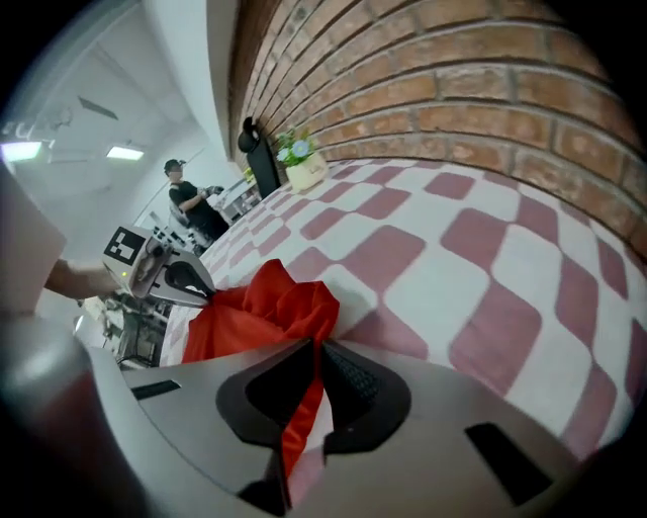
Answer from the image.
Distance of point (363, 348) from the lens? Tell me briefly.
Depth: 9.1 centimeters.

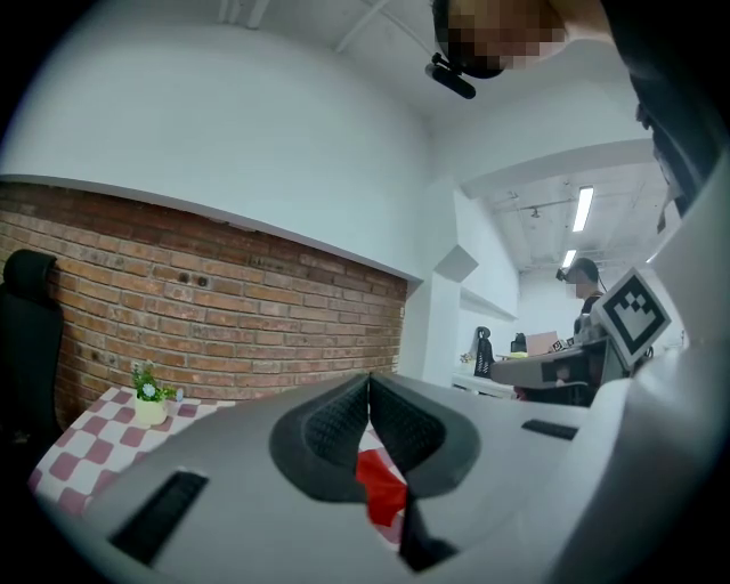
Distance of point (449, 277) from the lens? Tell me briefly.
Depth: 112.8 centimeters.

